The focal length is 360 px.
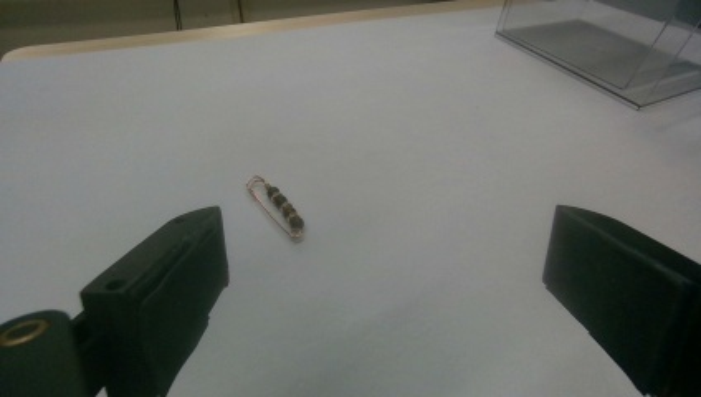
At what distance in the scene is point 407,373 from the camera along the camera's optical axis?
15.3cm

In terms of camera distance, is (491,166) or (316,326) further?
(491,166)

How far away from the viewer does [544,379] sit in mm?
154

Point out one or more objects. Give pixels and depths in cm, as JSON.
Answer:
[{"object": "pin", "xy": [278, 207], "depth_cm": 21.4}]

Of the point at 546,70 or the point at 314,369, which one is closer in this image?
the point at 314,369

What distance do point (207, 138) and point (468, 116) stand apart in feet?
0.681

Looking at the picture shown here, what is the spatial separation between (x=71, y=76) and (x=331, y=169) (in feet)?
0.822

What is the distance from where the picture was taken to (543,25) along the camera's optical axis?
38.1cm

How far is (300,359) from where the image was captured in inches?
6.06

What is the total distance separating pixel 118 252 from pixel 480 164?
0.230m

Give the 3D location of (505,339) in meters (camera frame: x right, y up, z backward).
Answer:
(0.071, -0.065, -0.165)

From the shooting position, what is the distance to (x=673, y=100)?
0.343 meters

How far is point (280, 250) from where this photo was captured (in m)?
0.192

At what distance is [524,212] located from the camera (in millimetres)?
223

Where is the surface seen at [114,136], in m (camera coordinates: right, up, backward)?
(-0.167, 0.044, -0.252)

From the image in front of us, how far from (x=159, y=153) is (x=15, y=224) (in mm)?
85

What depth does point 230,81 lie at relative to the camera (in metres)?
0.317

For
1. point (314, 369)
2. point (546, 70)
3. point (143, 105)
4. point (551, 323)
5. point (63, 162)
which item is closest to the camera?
point (314, 369)
